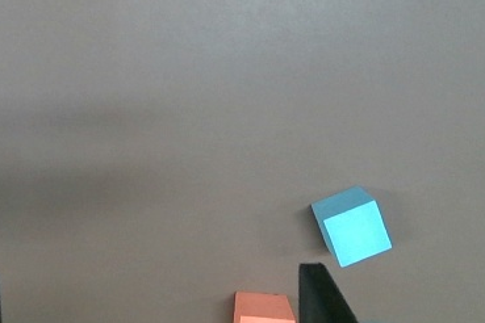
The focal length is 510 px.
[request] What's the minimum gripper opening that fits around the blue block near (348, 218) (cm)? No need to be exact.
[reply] 7 cm, roughly.
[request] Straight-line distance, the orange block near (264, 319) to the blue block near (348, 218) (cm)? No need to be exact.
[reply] Best guess: 15 cm.
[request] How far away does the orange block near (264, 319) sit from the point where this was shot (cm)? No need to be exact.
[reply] It's 57 cm away.
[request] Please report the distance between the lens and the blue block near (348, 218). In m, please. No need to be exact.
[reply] Approximately 0.56 m.
